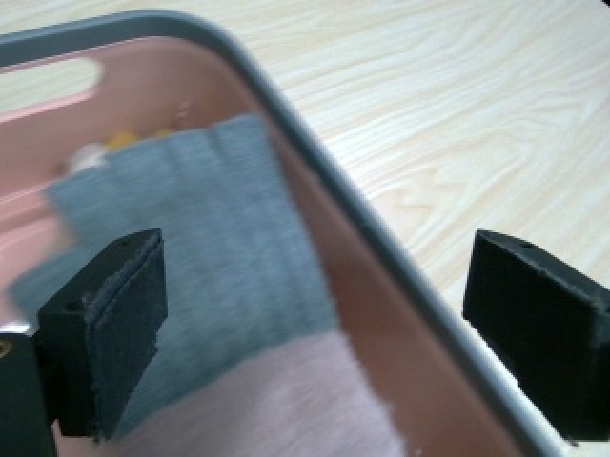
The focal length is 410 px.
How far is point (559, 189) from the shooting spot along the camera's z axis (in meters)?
0.345

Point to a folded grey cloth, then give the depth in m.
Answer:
(210,248), 0.177 m

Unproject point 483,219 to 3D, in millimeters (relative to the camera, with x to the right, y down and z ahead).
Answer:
(127, -6, 305)

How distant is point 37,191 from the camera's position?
213 mm

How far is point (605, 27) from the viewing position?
1.675 ft

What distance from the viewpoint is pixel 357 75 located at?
1.121 feet

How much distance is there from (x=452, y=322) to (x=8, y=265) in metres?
0.207

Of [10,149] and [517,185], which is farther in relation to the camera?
[517,185]

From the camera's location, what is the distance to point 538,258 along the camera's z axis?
0.266ft

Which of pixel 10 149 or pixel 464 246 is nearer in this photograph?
pixel 10 149

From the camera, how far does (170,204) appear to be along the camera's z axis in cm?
18.1

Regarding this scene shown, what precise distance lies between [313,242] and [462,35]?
33.6 cm

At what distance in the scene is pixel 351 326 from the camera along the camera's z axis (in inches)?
7.57

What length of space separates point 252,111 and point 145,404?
0.134 metres

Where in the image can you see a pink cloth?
[296,408]

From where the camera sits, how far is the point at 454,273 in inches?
10.82

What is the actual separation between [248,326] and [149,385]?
0.045 metres

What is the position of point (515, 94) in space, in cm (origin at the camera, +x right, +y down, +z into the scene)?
(19.4, -12.4, 39.2)
